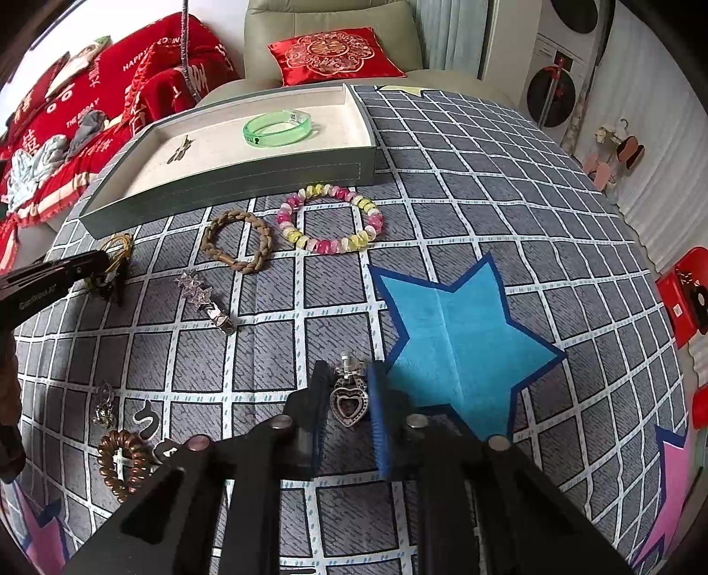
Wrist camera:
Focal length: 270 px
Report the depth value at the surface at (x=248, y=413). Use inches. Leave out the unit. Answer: 4.7
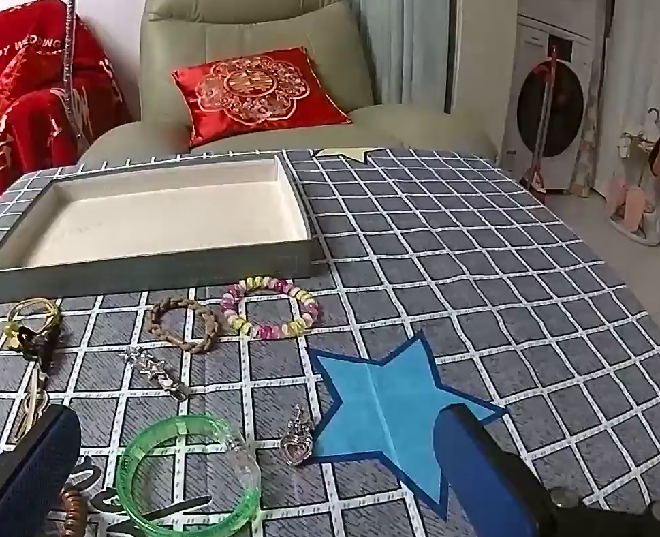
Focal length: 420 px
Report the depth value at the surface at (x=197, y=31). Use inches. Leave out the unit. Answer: 46.7
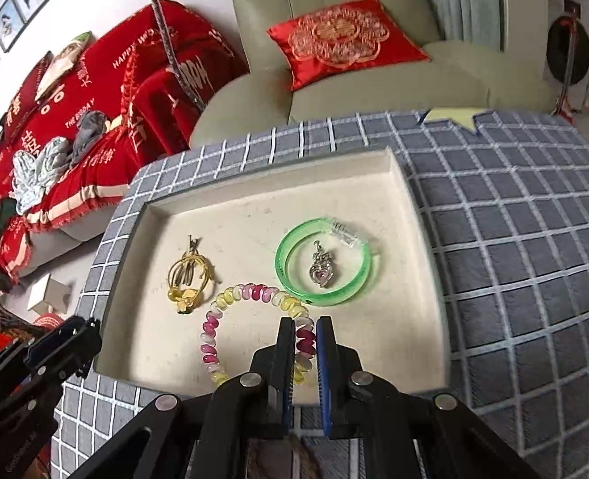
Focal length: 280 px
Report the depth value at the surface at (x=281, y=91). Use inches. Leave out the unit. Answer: 27.3
